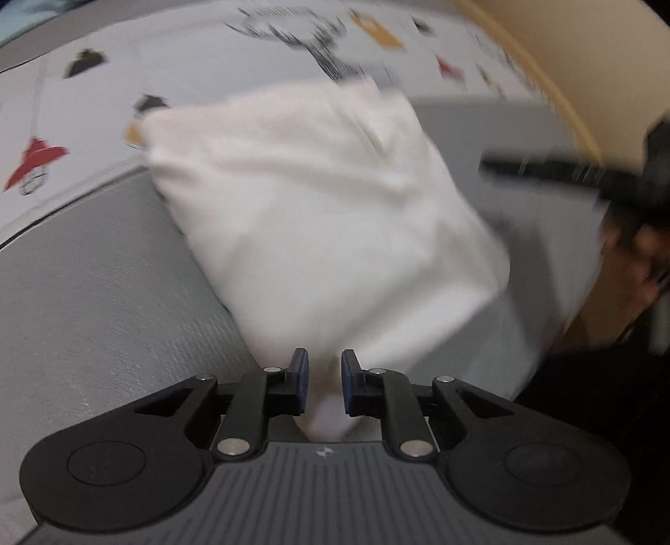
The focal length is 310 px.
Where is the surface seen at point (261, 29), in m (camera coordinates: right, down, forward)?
(-0.087, -0.334, 0.308)

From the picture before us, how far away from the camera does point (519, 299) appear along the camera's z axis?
0.29 meters

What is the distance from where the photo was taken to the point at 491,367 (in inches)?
9.97

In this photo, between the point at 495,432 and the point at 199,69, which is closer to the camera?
the point at 495,432

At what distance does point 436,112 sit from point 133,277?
15.28 inches

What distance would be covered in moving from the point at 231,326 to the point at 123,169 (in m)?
0.16

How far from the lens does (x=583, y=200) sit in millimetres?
452

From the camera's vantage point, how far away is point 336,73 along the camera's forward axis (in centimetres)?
31.5

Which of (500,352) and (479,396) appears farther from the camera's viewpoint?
(500,352)

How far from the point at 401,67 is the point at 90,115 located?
0.40 m

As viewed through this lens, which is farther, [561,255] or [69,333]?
[561,255]

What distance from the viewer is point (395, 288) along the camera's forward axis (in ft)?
0.68

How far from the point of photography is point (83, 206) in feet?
0.60

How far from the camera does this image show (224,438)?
0.06 meters

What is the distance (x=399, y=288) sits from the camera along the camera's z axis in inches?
8.23

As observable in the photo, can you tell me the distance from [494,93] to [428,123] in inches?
11.01

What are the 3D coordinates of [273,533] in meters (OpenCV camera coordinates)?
(-0.009, 0.041, 0.038)
